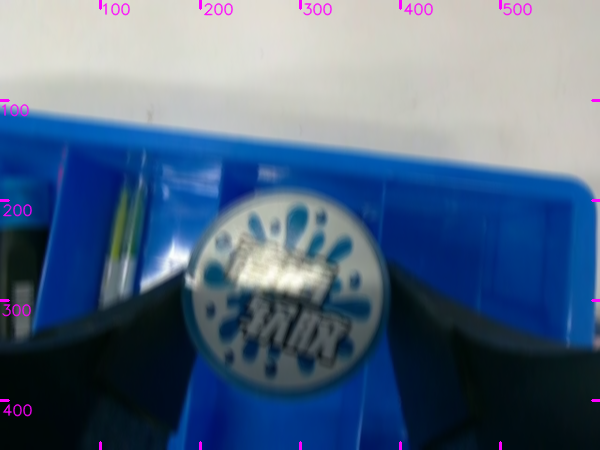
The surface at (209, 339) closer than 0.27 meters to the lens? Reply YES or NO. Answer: YES
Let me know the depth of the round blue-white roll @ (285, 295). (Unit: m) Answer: 0.109 meters
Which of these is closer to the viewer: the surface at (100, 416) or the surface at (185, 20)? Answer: the surface at (100, 416)
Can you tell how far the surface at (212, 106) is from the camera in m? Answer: 0.252 meters
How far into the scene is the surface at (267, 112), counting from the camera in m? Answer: 0.252 meters
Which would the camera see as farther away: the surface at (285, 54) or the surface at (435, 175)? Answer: the surface at (285, 54)
